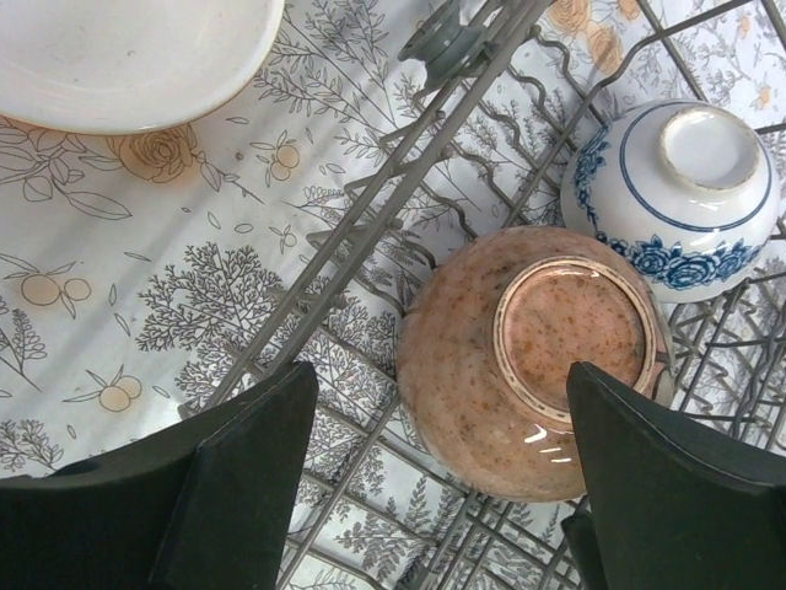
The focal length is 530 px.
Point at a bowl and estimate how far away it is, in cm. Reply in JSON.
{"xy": [671, 189], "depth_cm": 25.2}
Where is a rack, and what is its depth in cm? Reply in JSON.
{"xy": [768, 386], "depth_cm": 44.4}
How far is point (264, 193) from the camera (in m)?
0.228
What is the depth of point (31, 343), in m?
0.189
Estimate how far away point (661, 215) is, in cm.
25.4
